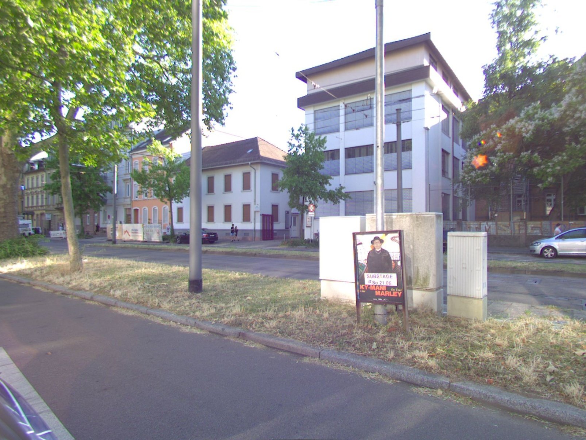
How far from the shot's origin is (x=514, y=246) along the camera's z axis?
23.7 m

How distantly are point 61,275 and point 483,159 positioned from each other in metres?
23.6

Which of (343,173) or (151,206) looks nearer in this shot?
(343,173)

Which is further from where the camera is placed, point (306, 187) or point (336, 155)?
point (336, 155)

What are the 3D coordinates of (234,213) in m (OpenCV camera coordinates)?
(-6.15, -0.67, 39.14)

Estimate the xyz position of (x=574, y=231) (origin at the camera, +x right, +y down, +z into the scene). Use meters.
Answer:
(13.96, 0.56, 17.69)

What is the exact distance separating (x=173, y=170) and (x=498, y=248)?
30.3 m

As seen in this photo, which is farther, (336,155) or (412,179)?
(336,155)

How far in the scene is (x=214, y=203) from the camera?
4120cm

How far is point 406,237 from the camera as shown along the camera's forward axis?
4311 millimetres

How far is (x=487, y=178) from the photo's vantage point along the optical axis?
2334 centimetres

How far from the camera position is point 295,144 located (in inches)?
1112

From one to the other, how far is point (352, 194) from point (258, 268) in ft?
60.5

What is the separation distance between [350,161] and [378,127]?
26849 mm

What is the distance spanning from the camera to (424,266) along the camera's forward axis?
5.23 meters

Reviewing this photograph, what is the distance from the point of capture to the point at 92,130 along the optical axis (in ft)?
31.8

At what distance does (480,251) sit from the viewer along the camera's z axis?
15.8 feet

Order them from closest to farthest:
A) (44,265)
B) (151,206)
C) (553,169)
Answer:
(44,265)
(553,169)
(151,206)

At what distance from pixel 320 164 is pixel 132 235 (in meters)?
23.4

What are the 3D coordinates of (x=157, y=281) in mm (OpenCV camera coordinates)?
(-3123, 1385, 8549)

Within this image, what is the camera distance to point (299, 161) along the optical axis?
26.7 metres

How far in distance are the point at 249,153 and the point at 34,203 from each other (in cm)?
5672

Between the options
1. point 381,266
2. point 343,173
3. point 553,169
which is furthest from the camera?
point 343,173
